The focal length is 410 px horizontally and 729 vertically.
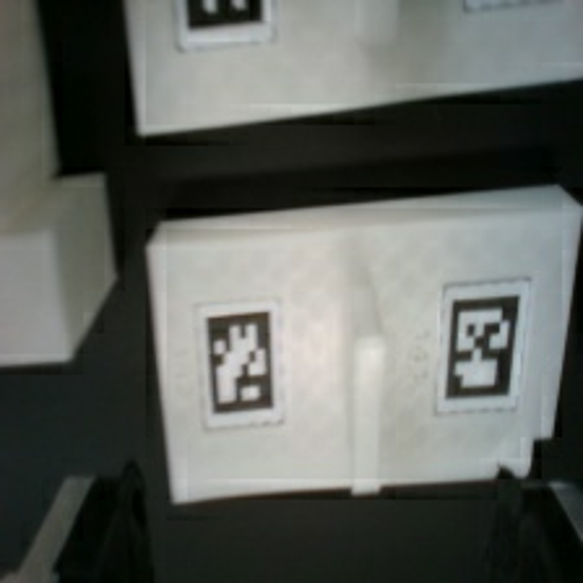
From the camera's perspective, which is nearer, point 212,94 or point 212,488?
point 212,94

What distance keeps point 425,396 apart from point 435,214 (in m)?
0.034

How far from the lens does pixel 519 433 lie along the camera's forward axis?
137 mm

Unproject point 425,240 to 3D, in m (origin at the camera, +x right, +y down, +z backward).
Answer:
(0.039, -0.008, -0.122)

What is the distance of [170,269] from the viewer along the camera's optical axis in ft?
0.405

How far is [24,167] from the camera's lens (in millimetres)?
115

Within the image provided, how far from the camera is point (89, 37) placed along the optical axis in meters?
0.119

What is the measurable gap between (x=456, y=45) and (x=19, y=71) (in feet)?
0.386

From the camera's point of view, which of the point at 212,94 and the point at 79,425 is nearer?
the point at 212,94

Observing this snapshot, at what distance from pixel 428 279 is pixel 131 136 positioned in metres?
0.093

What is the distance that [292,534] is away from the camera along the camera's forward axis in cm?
16.1

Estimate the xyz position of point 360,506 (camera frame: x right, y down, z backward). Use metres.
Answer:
(0.025, 0.047, -0.158)

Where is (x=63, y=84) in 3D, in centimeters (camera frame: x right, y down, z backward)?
(-6.8, -3.4, -12.2)

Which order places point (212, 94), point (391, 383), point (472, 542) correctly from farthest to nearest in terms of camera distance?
point (472, 542)
point (391, 383)
point (212, 94)

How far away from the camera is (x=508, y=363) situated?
5.15 inches

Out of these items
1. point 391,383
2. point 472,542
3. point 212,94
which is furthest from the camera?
point 472,542

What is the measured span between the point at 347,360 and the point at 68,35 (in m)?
0.099

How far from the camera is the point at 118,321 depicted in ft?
0.457

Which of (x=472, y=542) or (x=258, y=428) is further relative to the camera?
(x=472, y=542)

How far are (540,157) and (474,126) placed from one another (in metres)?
0.022

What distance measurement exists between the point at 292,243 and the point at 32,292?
0.069 m

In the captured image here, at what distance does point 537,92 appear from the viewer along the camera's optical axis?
0.122m

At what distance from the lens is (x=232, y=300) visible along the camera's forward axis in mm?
126
